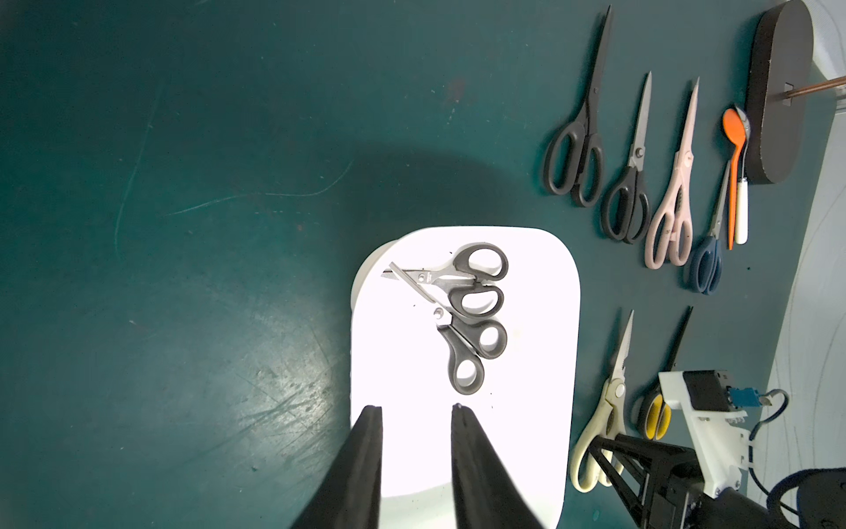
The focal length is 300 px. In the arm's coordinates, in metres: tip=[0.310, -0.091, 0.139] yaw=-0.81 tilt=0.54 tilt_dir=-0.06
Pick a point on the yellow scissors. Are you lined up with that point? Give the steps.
Yellow scissors: pixel (606, 425)
Spot straight below the gripper: (346, 313)
Gap right in the image ≈ 0.285 m
Gap up in the image ≈ -0.154 m
Image right, in the arm's axes = (cos(yaw), sin(yaw)) = (cos(-0.81), sin(-0.81)) = (0.689, -0.724)
Image up, in the arm's axes = (-sin(yaw), cos(yaw)) = (0.724, 0.689)
Move = gap right × image right + gap up × image up = 0.285 × (0.689, -0.724) + (-0.154) × (0.724, 0.689) = (0.085, -0.312) m
Target = tip + move = (0.310, -0.091) + (0.085, -0.312) = (0.395, -0.403) m
Distance to move = √(0.085² + (-0.312)²) = 0.323 m
Lined up (within 0.02 m)? 0.323 ≥ 0.02, so no
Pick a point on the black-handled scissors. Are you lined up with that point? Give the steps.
Black-handled scissors: pixel (586, 142)
Spot straight below the gripper: (346, 313)
Gap right in the image ≈ 0.222 m
Gap up in the image ≈ 0.131 m
Image right, in the arm's axes = (cos(yaw), sin(yaw)) = (cos(-0.81), sin(-0.81)) = (0.689, -0.724)
Image up, in the arm's axes = (-sin(yaw), cos(yaw)) = (0.724, 0.689)
Move = gap right × image right + gap up × image up = 0.222 × (0.689, -0.724) + 0.131 × (0.724, 0.689) = (0.248, -0.070) m
Target = tip + move = (0.310, -0.091) + (0.248, -0.070) = (0.558, -0.161) m
Distance to move = √(0.248² + (-0.070)²) = 0.258 m
Lined up (within 0.02 m)? 0.258 ≥ 0.02, so no
